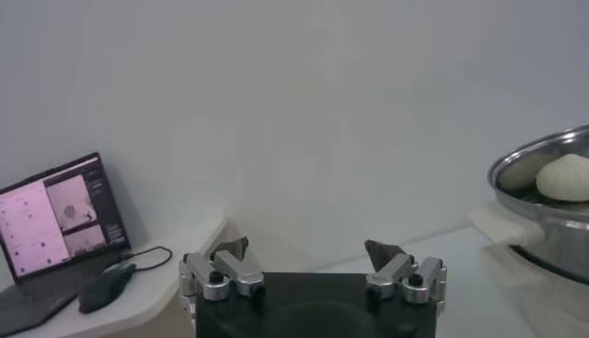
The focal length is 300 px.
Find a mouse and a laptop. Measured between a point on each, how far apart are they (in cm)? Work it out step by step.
Mouse: pixel (106, 287), depth ≈ 49.8 cm
Laptop: pixel (60, 221), depth ≈ 75.6 cm
Offset across the image ≈ 28.7 cm
Depth offset = 75.6 − 49.8 = 25.8 cm
Distance = √(offset across the image² + depth offset²) = √(28.7² + 25.8²) = 38.6 cm
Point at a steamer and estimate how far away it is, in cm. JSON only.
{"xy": [563, 235], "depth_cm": 28.2}
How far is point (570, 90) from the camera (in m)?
0.617
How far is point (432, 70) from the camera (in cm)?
63.6
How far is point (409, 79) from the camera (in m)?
0.644
